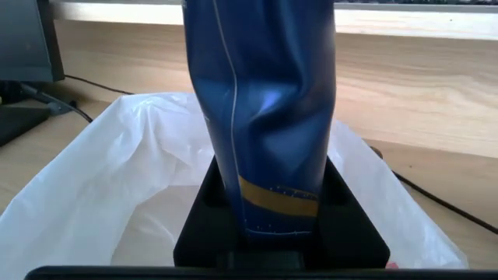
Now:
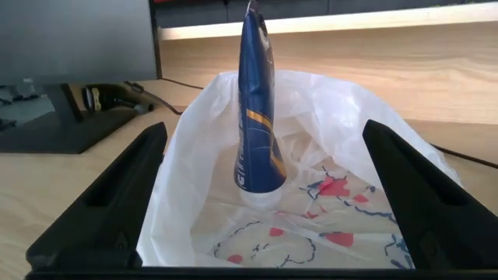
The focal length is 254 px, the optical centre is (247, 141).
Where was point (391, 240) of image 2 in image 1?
out of view
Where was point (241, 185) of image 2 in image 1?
out of view
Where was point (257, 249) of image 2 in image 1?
out of view
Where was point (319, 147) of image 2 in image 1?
hidden
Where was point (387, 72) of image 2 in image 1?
[373, 85]
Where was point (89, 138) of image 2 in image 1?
out of view
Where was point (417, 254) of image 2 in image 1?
on the gripper
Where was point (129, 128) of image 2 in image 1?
[33, 137]
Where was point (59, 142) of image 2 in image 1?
out of view
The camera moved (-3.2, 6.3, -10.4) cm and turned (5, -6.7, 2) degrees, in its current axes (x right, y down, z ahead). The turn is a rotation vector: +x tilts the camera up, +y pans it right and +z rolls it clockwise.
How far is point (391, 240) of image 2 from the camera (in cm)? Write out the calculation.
In image 1: out of view, so can't triangulate
Depth ~ 22.5 cm
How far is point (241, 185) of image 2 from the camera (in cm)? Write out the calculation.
In image 1: out of view, so can't triangulate
Depth ~ 25.7 cm
